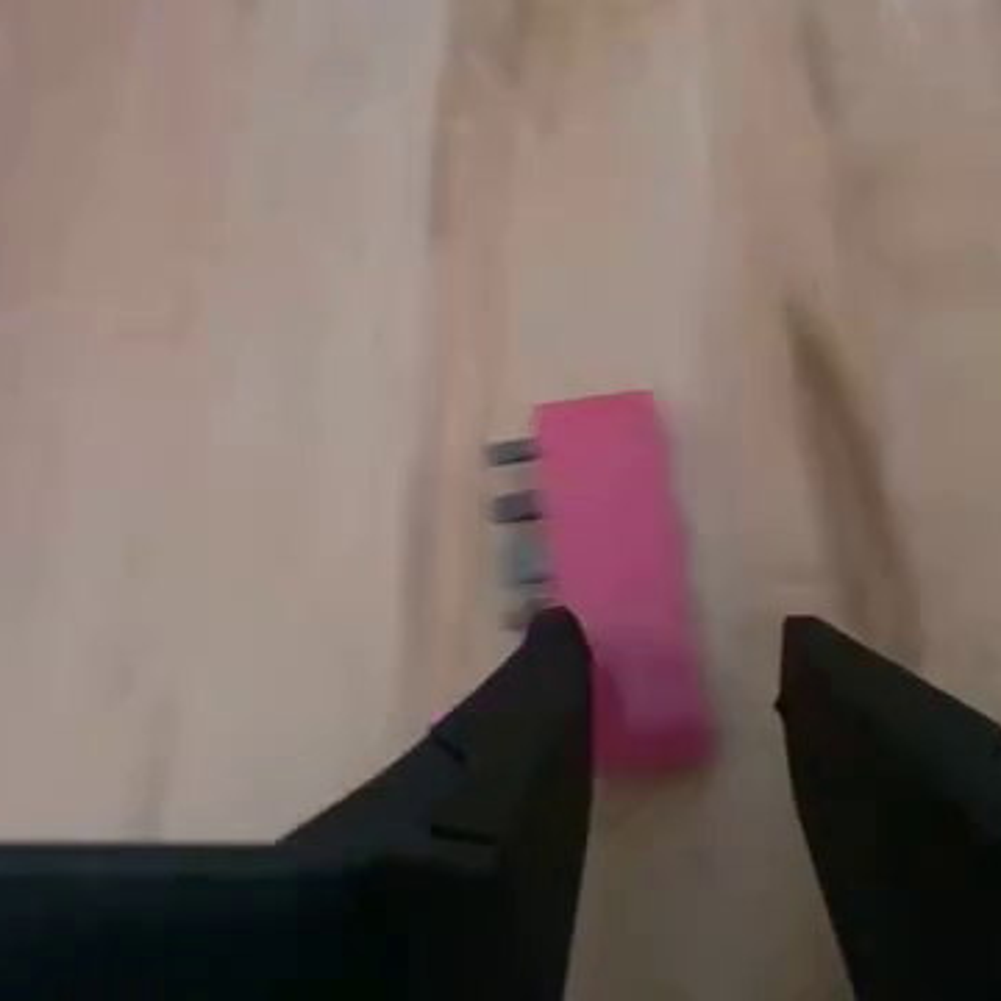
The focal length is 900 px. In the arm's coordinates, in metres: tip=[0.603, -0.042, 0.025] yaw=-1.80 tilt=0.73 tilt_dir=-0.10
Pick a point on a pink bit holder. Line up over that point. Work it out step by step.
Pink bit holder: pixel (638, 568)
Spot straight below the gripper: (701, 677)
Gap right in the image: about -0.008 m
Gap up in the image: about 0.015 m
Image right, in the arm's axes = (cos(yaw), sin(yaw)) = (cos(-1.80), sin(-1.80)) = (-0.227, -0.974)
Image up, in the arm's axes = (-sin(yaw), cos(yaw)) = (0.974, -0.227)
Move = gap right * image right + gap up * image up = -0.008 * (-0.227, -0.974) + 0.015 * (0.974, -0.227) = (0.016, 0.004) m
Target = tip + move = (0.603, -0.042) + (0.016, 0.004) = (0.619, -0.038) m
Length of the move = sqrt(0.016^2 + 0.004^2) = 0.016 m
Lined up already (within 0.02 m)? 0.016 < 0.02, so yes
